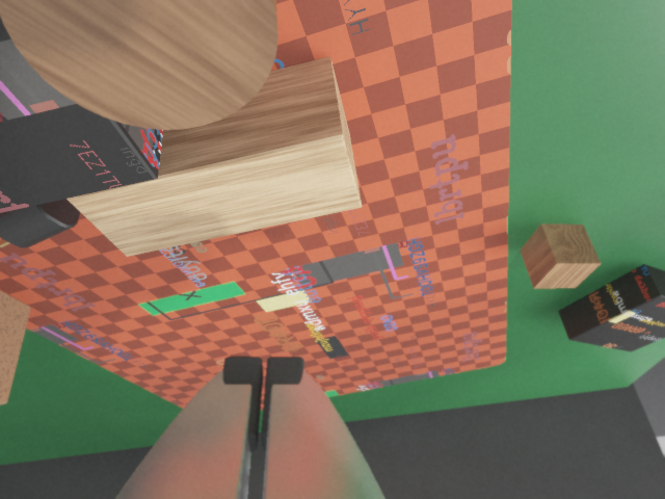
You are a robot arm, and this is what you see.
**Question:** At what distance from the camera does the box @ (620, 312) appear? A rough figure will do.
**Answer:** approximately 38 cm

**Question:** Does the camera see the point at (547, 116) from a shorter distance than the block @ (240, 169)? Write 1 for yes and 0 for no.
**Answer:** 0

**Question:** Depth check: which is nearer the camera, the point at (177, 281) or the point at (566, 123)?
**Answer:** the point at (566, 123)

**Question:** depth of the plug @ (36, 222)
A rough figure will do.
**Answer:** approximately 23 cm

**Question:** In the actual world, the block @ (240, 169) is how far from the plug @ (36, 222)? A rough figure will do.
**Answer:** approximately 11 cm

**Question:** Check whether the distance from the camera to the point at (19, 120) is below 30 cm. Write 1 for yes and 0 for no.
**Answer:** 1

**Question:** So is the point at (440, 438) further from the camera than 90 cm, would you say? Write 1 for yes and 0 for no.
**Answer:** 0

